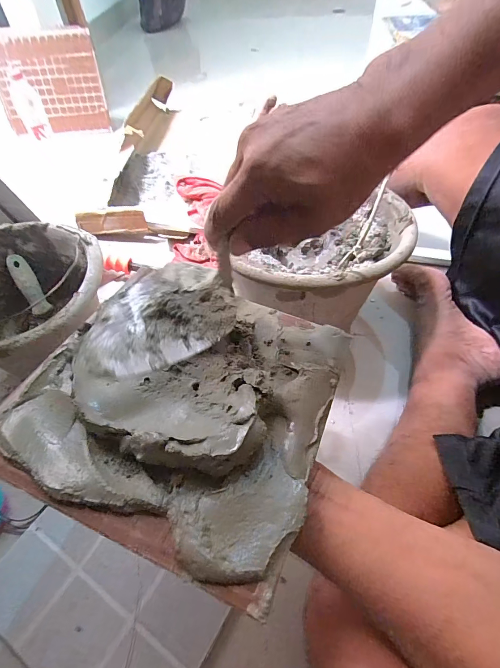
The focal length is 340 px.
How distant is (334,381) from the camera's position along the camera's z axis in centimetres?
31.1

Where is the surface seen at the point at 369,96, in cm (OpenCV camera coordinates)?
(7.3, -14.3, 21.7)

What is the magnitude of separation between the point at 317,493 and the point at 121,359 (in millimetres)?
191

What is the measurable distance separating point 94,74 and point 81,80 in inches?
1.69

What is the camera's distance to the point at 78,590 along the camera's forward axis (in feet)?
1.185

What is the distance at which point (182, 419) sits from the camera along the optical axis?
256 millimetres

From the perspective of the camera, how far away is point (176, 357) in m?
0.281

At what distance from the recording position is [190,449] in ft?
0.775

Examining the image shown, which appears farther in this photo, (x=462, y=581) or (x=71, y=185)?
(x=71, y=185)

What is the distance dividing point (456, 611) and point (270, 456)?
149mm

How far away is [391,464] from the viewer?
1.158ft

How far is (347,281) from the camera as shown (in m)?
0.405

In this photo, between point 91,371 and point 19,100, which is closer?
point 91,371

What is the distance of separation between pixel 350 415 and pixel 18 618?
0.466 m

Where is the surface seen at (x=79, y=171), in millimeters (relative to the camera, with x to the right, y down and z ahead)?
(-564, -533, 1139)

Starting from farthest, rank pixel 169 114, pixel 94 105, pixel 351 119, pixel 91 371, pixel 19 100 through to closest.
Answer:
pixel 169 114
pixel 94 105
pixel 19 100
pixel 91 371
pixel 351 119

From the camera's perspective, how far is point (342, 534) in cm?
24.8

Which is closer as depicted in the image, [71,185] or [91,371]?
[91,371]

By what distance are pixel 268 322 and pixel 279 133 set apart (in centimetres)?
17.4

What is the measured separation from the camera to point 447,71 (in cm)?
20.4

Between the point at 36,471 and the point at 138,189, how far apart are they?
789 mm

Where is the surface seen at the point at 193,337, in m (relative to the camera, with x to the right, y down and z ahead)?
(-0.048, 0.004, 0.289)

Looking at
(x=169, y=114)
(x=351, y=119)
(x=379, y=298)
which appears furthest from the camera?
(x=169, y=114)
